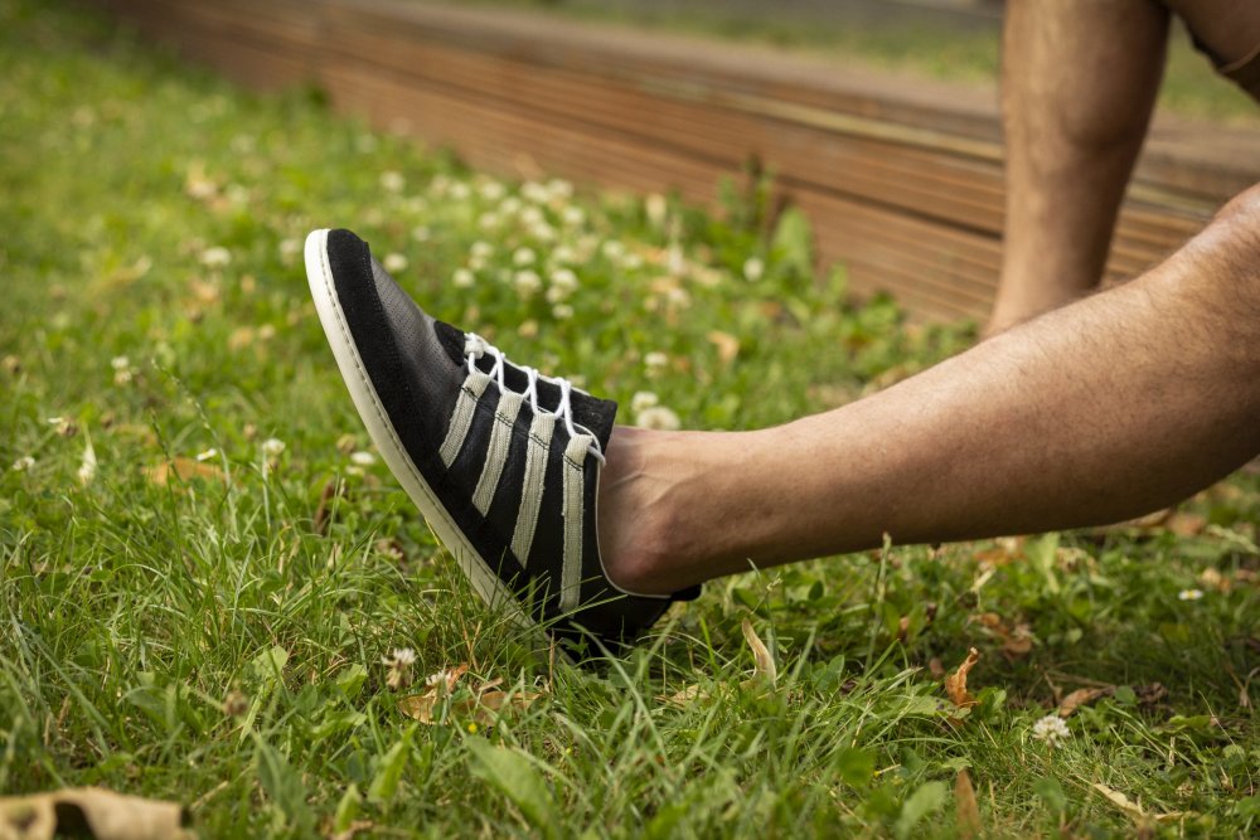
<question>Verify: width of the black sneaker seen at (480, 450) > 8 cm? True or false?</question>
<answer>true</answer>
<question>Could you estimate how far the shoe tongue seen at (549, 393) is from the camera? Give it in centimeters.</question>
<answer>100.2 cm</answer>
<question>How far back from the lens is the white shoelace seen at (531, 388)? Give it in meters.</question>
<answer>0.997 m</answer>
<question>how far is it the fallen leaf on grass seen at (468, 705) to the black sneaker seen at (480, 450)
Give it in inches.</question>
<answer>5.4 in</answer>
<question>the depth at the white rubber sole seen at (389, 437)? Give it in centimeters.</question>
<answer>95.6 cm</answer>
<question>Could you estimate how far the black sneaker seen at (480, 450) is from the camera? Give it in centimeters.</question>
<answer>96.6 cm</answer>
